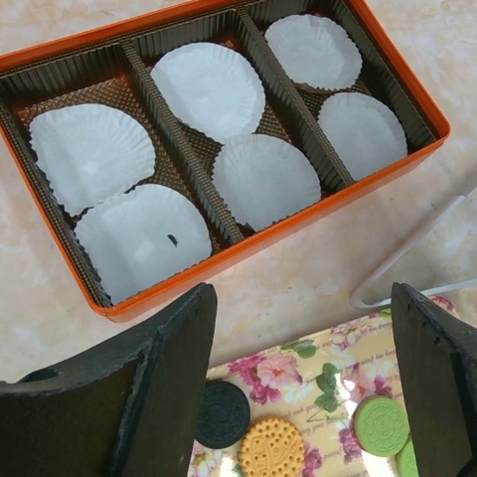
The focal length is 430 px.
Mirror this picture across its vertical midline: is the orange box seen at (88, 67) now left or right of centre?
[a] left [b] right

[b] right

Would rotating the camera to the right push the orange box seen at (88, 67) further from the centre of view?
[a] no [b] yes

[b] yes

